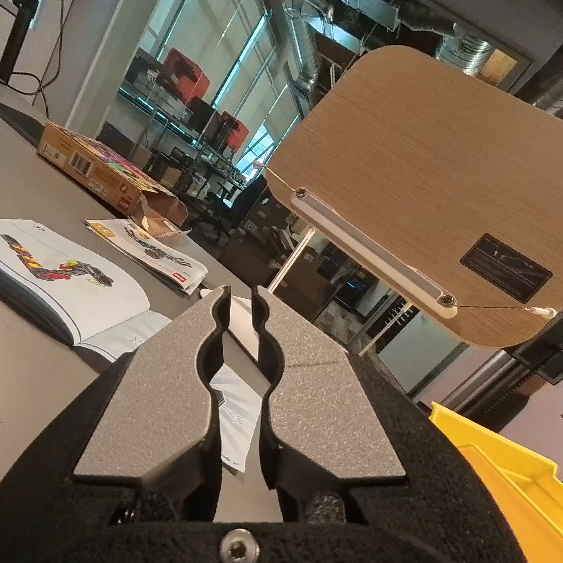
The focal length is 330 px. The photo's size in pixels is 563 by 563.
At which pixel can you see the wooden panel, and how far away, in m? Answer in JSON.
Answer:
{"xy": [447, 162], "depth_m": 0.404}

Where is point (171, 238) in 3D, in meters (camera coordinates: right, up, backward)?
(-0.183, 0.066, -0.536)

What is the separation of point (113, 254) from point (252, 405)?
0.217 metres

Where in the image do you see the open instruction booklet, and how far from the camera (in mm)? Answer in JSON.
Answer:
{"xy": [51, 265], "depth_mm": 228}

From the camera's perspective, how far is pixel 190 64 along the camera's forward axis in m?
3.817

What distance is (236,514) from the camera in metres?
0.169

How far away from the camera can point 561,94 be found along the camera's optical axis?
2.734m

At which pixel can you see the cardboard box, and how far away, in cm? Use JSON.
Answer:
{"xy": [111, 179], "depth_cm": 44.9}

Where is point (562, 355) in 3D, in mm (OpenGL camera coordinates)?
(1407, -400, -1867)

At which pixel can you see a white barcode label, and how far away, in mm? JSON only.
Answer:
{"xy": [80, 164], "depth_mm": 448}

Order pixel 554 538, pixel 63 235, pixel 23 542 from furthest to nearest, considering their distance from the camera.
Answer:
pixel 63 235 > pixel 554 538 > pixel 23 542

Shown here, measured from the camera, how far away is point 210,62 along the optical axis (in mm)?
4834

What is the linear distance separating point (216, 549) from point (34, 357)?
0.576 ft

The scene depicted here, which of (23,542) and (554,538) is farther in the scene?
(554,538)

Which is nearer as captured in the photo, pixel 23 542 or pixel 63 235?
pixel 23 542

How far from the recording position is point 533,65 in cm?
249.8

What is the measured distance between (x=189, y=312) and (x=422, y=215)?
1.117ft

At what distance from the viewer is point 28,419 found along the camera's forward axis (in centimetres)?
13.5

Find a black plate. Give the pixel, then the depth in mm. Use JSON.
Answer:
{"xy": [505, 267], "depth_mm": 363}

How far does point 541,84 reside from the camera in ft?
9.435

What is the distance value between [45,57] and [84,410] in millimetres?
3967

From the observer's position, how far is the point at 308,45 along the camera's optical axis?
5188 mm
